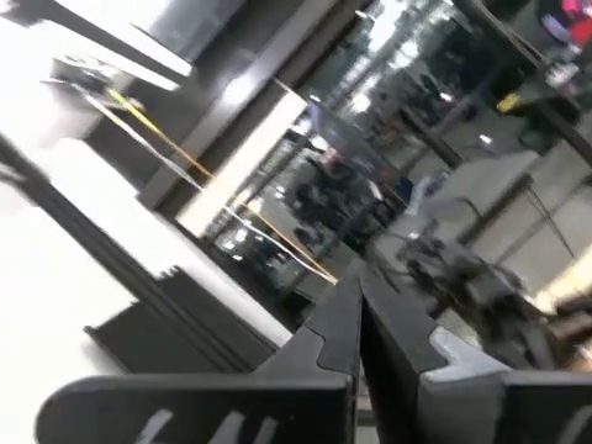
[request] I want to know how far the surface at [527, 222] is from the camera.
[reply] approx. 2.84 meters
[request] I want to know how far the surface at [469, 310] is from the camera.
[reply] approx. 0.48 meters
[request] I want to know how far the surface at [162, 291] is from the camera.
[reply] approx. 0.66 meters
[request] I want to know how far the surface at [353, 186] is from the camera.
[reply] approx. 3.60 meters
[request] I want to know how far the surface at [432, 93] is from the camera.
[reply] approx. 3.59 meters
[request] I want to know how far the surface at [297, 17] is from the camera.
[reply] approx. 3.34 meters
